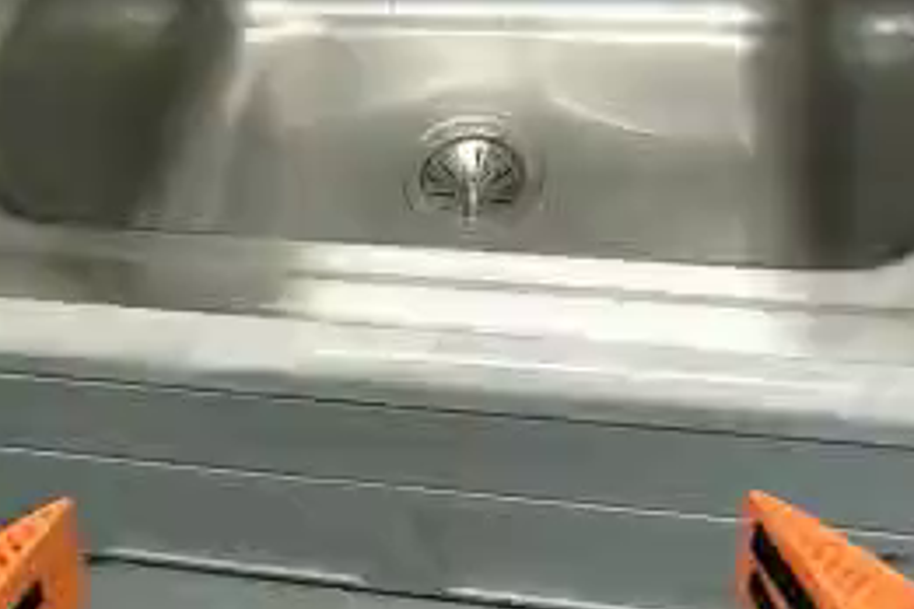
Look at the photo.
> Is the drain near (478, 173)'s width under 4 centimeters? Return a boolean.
False
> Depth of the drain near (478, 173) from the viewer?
About 68.2 centimeters.
